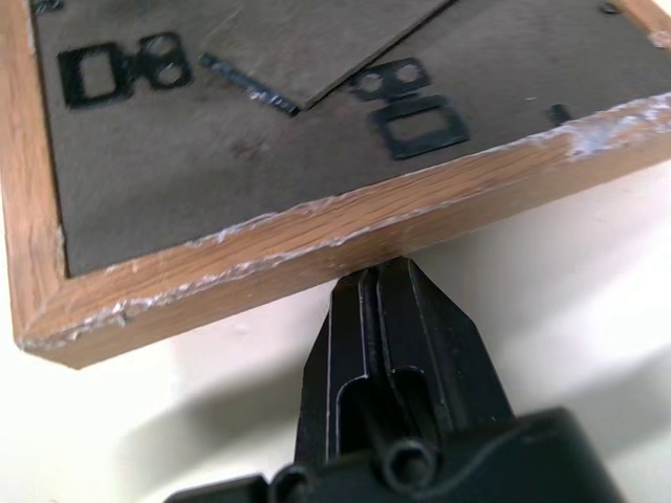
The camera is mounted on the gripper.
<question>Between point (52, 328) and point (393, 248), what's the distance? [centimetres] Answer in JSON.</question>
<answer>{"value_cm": 6.7}</answer>
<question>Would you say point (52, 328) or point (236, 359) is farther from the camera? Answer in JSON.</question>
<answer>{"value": "point (236, 359)"}</answer>
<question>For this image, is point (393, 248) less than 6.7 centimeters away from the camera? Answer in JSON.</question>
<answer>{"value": false}</answer>
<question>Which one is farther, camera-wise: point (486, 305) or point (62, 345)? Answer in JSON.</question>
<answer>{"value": "point (486, 305)"}</answer>
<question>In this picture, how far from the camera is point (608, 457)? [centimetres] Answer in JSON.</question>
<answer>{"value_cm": 9.4}</answer>
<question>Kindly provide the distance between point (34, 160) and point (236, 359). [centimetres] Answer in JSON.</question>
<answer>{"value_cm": 6.4}</answer>
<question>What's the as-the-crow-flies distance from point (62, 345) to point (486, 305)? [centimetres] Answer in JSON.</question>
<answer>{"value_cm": 9.3}</answer>
